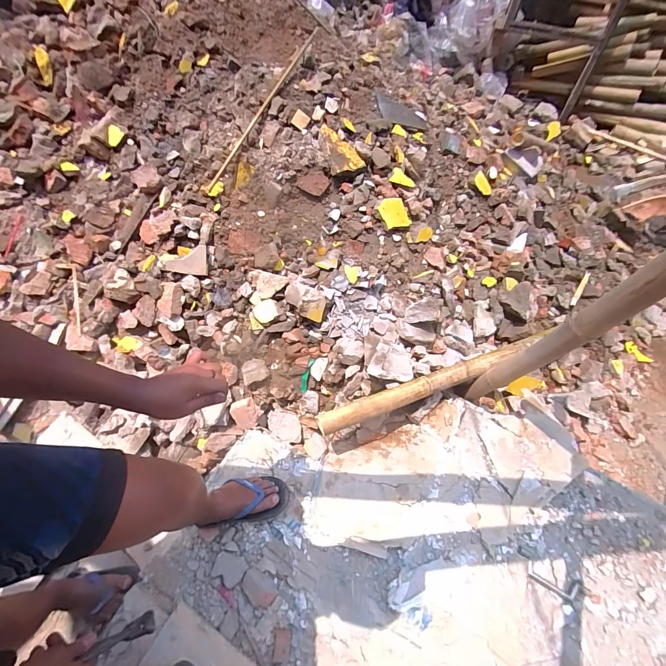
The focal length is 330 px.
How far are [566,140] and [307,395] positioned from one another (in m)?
1.837

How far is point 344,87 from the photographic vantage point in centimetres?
112.9

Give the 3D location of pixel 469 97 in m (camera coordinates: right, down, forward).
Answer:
(0.643, -1.112, 1.563)

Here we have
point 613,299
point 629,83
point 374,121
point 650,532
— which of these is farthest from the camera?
point 629,83

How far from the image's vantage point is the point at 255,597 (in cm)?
83.2

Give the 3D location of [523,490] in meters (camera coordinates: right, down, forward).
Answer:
(0.517, 0.427, 0.900)

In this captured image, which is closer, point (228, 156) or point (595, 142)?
point (228, 156)

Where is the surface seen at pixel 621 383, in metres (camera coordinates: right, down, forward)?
(1.084, 0.191, 1.244)

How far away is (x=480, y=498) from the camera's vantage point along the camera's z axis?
907 mm

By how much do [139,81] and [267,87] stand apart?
0.521 meters

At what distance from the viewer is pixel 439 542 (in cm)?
85.1

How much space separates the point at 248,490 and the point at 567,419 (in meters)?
1.119

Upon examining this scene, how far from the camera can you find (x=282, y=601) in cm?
82.2

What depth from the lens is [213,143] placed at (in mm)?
1169

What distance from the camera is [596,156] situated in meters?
1.688

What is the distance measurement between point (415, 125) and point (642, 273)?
95.9cm

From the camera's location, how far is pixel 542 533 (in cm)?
88.3

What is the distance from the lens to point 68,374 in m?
0.426

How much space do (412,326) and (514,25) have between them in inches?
64.17

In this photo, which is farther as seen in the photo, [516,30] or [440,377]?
[516,30]

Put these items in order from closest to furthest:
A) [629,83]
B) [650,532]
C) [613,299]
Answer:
[613,299] → [650,532] → [629,83]

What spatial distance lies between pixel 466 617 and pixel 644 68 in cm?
231.0

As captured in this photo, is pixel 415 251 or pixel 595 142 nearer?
pixel 415 251
